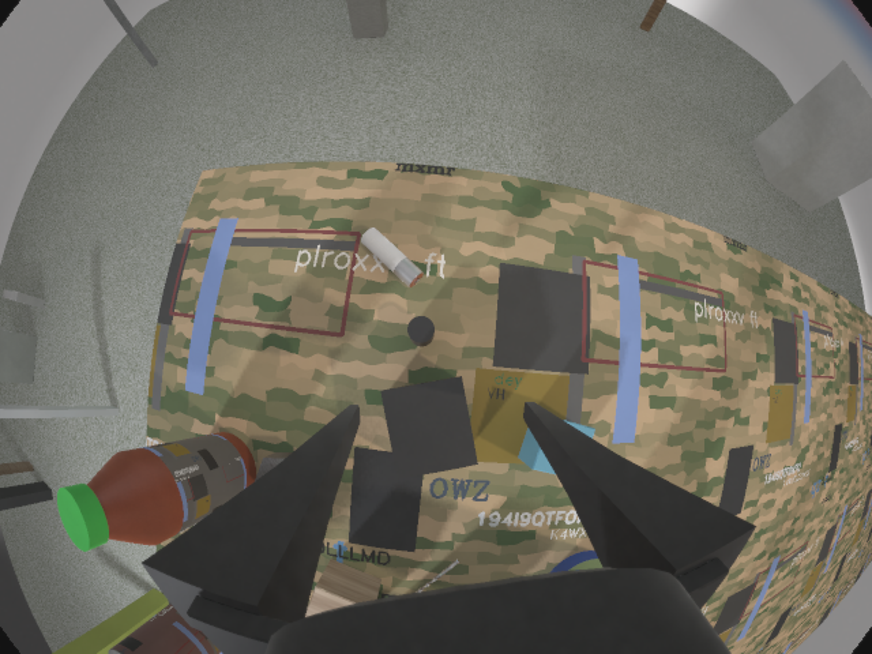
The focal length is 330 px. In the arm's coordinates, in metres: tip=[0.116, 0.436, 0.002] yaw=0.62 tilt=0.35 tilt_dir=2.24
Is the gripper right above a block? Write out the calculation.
Block: pixel (429, 427)
Where the gripper would land: (441, 409)
Offset right in the picture ≈ -0.006 m
Offset up in the picture ≈ -0.010 m
Picture right, in the arm's axes = (cos(yaw), sin(yaw)) = (cos(0.62), sin(0.62)) = (0.814, 0.581)
Picture up, in the arm's axes = (-sin(yaw), cos(yaw)) = (-0.581, 0.814)
Move = offset right * picture right + offset up * picture up = -0.006 * (0.814, 0.581) + (-0.010) * (-0.581, 0.814) = (0.001, -0.012) m
Goal = tip + move = (0.116, 0.436) + (0.001, -0.012) = (0.117, 0.424) m
Distance to move = sqrt(0.001^2 + (-0.012)^2) = 0.012 m
Lined up (within 0.02 m)? 0.012 < 0.02, so yes
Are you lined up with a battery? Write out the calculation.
Battery: pixel (391, 256)
Where the gripper would land: (441, 409)
Offset right in the picture ≈ -0.031 m
Offset up in the picture ≈ 0.098 m
Picture right, in the arm's axes = (cos(yaw), sin(yaw)) = (cos(0.62), sin(0.62)) = (0.814, 0.581)
Picture up, in the arm's axes = (-sin(yaw), cos(yaw)) = (-0.581, 0.814)
Move = offset right * picture right + offset up * picture up = -0.031 * (0.814, 0.581) + 0.098 * (-0.581, 0.814) = (-0.082, 0.062) m
Goal = tip + move = (0.116, 0.436) + (-0.082, 0.062) = (0.034, 0.498) m
Distance to move = sqrt((-0.082)^2 + 0.062^2) = 0.103 m
Lined up (within 0.02 m)? 0.103 >= 0.02, so no
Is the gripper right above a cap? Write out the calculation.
Cap: pixel (421, 330)
Where the gripper would land: (441, 409)
Offset right in the picture ≈ -0.010 m
Offset up in the picture ≈ 0.046 m
Picture right, in the arm's axes = (cos(yaw), sin(yaw)) = (cos(0.62), sin(0.62)) = (0.814, 0.581)
Picture up, in the arm's axes = (-sin(yaw), cos(yaw)) = (-0.581, 0.814)
Move = offset right * picture right + offset up * picture up = -0.010 * (0.814, 0.581) + 0.046 * (-0.581, 0.814) = (-0.035, 0.032) m
Goal = tip + move = (0.116, 0.436) + (-0.035, 0.032) = (0.081, 0.468) m
Distance to move = sqrt((-0.035)^2 + 0.032^2) = 0.047 m
Lined up (within 0.02 m)? 0.047 >= 0.02, so no
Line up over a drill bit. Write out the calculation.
Drill bit: pixel (439, 575)
Where the gripper would land: (441, 409)
Offset right in the picture ≈ -0.001 m
Offset up in the picture ≈ -0.133 m
Picture right, in the arm's axes = (cos(yaw), sin(yaw)) = (cos(0.62), sin(0.62)) = (0.814, 0.581)
Picture up, in the arm's axes = (-sin(yaw), cos(yaw)) = (-0.581, 0.814)
Move = offset right * picture right + offset up * picture up = -0.001 * (0.814, 0.581) + (-0.133) * (-0.581, 0.814) = (0.076, -0.109) m
Goal = tip + move = (0.116, 0.436) + (0.076, -0.109) = (0.192, 0.327) m
Distance to move = sqrt(0.076^2 + (-0.109)^2) = 0.133 m
Already lined up (within 0.02 m)? 0.133 >= 0.02, so no
